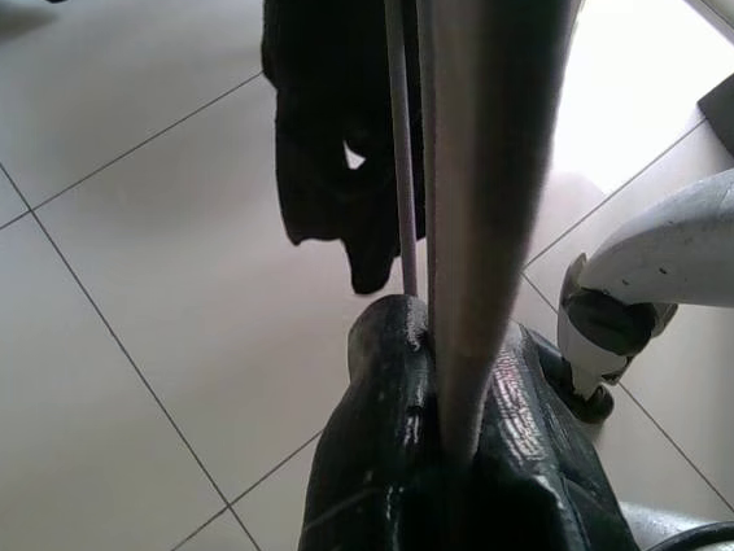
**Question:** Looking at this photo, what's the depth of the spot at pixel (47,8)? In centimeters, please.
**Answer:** approximately 95.2 cm

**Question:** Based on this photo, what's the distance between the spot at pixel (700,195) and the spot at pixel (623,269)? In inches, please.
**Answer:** approximately 3.8 in

